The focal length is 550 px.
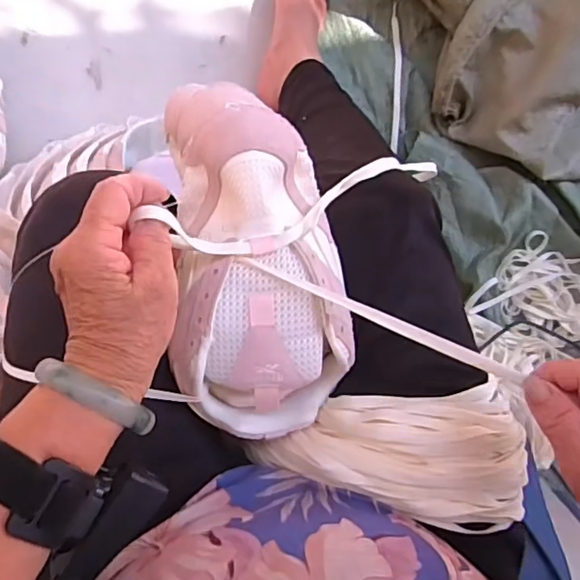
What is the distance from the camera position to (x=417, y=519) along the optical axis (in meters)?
0.367

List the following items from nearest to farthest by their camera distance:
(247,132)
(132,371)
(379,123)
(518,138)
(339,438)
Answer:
(132,371)
(247,132)
(339,438)
(518,138)
(379,123)

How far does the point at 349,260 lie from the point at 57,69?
0.545 m

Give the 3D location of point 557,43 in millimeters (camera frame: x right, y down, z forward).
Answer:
(310, -285, 642)

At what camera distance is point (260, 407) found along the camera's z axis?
0.367 m

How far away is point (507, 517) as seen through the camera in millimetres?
382

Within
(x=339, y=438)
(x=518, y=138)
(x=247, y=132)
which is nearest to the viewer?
(x=247, y=132)

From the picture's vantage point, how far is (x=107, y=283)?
272 mm

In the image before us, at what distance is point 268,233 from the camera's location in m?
0.356

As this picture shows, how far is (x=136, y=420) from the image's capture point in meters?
0.283

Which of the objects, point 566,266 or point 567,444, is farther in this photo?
point 566,266

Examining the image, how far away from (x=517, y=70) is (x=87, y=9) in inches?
21.65

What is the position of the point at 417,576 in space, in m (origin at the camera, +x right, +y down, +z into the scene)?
(0.071, 0.159, 0.308)

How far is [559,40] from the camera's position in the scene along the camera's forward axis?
64.0cm

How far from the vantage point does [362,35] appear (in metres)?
0.745

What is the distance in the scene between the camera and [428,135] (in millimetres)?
729

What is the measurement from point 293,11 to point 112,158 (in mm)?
297

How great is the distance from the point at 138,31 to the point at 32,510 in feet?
2.166

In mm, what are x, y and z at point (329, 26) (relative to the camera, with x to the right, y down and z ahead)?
(53, -358, 753)

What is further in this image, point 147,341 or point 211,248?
point 211,248

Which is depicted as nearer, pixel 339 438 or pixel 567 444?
pixel 567 444

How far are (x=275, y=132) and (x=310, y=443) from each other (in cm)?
20.7

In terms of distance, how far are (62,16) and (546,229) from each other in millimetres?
692
